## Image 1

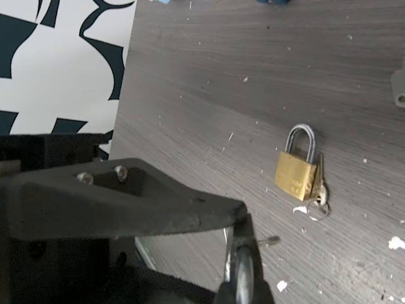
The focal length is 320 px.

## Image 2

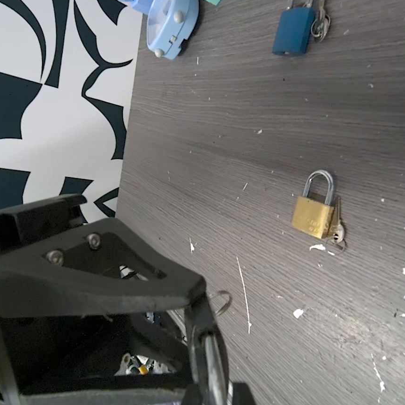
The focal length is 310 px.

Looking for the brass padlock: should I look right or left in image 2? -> right
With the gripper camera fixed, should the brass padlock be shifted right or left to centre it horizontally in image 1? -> left
